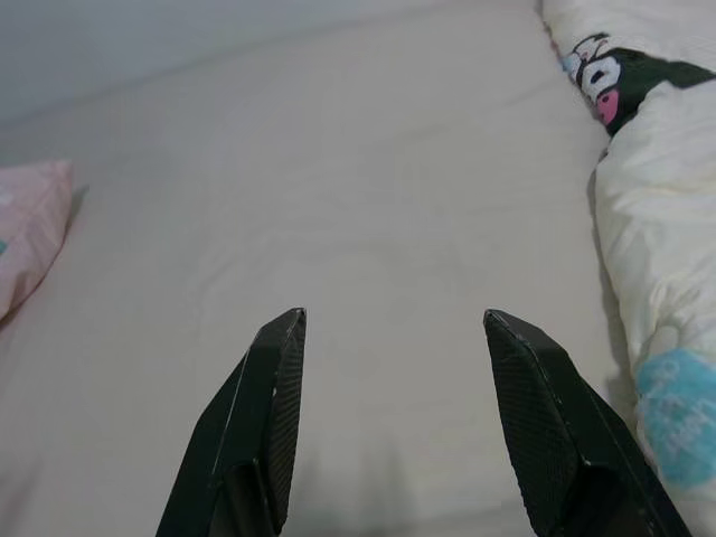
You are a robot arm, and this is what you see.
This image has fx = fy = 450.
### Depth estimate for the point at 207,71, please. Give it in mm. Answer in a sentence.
From the look of it, the point at 207,71 is 887mm from the camera.

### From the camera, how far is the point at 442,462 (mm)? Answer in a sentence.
Looking through the camera, the point at 442,462 is about 340mm away.

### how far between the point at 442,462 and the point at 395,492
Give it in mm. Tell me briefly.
The point at 442,462 and the point at 395,492 are 41mm apart.

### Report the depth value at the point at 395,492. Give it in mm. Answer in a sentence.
The camera sees the point at 395,492 at a depth of 335mm.

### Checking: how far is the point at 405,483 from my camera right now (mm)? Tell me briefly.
Measured from the camera, the point at 405,483 is 337mm away.

